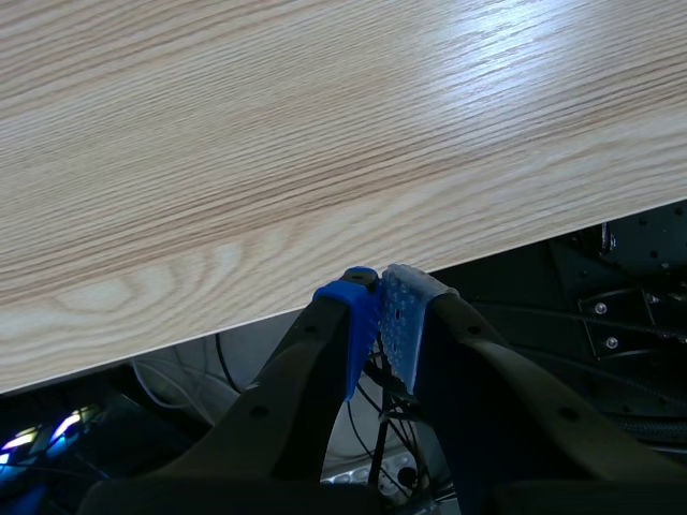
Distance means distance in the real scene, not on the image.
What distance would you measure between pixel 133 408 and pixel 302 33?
0.815 meters

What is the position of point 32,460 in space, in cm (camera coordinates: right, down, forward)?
(-61.0, 37.9, 81.2)

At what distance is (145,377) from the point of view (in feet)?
2.925

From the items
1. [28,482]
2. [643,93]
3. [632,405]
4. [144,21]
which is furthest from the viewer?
[28,482]

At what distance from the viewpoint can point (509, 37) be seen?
0.539ft

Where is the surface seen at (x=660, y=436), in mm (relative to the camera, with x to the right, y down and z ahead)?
(229, 124, 304)

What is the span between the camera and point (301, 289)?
0.554 feet

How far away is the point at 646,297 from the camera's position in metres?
0.341

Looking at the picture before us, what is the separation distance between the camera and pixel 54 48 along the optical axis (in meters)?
0.189

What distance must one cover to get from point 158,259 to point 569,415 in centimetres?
16.2

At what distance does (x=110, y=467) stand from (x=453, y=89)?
0.915 meters

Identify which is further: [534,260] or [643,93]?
[534,260]

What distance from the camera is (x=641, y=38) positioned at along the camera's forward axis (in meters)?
0.158

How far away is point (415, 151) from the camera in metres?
0.167

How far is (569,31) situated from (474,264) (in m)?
0.240

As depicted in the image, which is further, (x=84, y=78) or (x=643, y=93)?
(x=84, y=78)

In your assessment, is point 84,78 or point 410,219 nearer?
point 410,219

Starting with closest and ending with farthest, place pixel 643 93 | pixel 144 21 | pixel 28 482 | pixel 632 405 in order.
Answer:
pixel 643 93
pixel 144 21
pixel 632 405
pixel 28 482

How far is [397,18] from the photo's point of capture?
0.559 feet

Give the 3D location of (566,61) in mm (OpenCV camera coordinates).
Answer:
(85, -79, 161)

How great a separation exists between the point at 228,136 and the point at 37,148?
0.090 metres

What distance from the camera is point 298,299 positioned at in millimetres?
169

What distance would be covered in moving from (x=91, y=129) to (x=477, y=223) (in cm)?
17.0
